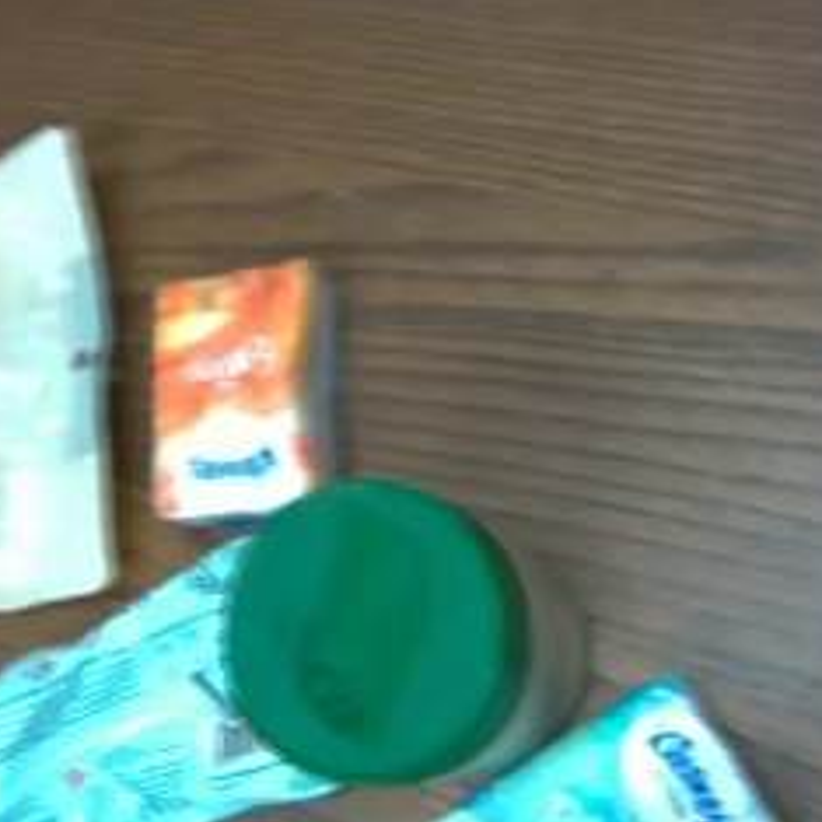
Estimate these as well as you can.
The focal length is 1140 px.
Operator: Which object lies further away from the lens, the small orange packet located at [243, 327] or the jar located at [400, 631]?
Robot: The small orange packet lies farther out.
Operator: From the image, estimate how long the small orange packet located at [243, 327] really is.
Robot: It's about 76mm long.
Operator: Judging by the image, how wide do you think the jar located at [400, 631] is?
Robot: That'd be about 62mm.
